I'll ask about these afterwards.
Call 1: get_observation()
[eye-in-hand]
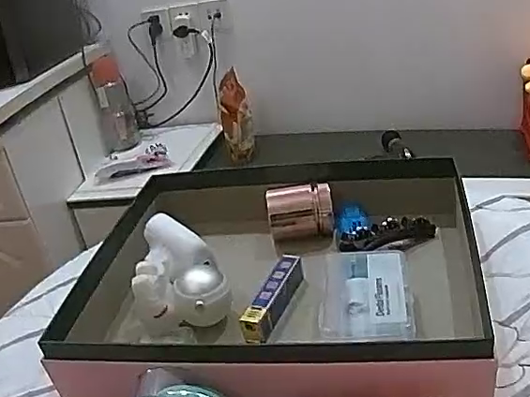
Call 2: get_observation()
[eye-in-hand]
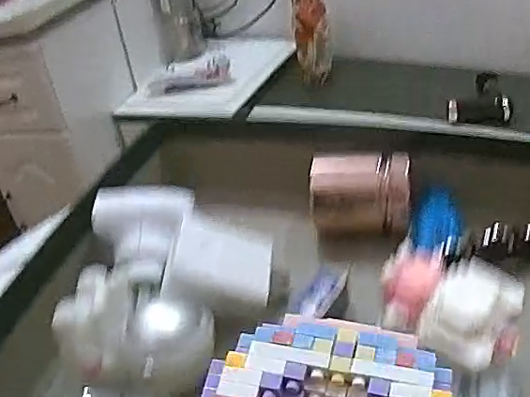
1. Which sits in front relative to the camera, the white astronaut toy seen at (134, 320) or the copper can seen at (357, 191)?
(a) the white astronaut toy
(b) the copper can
a
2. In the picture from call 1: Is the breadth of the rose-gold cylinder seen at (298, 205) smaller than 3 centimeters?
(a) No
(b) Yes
a
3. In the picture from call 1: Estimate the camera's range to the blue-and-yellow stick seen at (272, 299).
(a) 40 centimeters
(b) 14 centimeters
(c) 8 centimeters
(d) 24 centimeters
a
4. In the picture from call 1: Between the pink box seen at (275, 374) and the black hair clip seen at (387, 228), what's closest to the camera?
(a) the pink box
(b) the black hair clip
a
